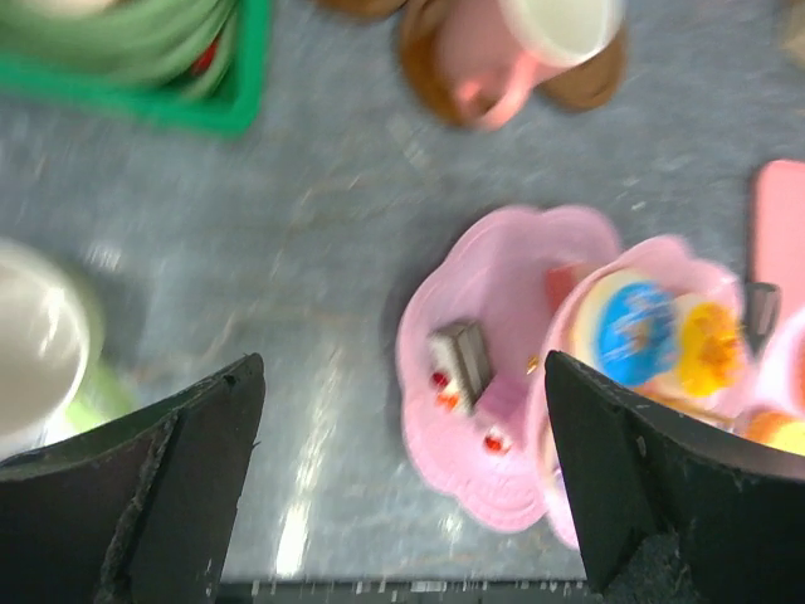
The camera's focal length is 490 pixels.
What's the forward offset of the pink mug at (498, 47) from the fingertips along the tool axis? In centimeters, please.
In the pointing direction, the distance still to close between the jaws and the pink mug at (498, 47) is 21.6cm.
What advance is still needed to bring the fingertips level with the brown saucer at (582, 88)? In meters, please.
The forward distance from the fingertips along the gripper's pointing direction to the brown saucer at (582, 88) is 0.325m.
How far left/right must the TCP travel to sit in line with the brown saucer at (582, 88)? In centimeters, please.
Measured left/right from the fingertips, the brown saucer at (582, 88) sits 15.0cm right.
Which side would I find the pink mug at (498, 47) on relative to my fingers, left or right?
The pink mug at (498, 47) lies to the gripper's right.
